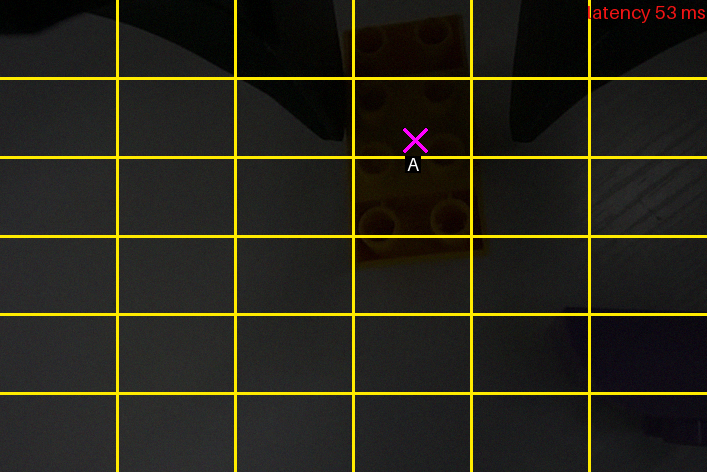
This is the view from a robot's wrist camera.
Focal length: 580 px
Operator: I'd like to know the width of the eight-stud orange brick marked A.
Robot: 31mm
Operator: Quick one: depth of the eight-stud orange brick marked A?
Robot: 137mm
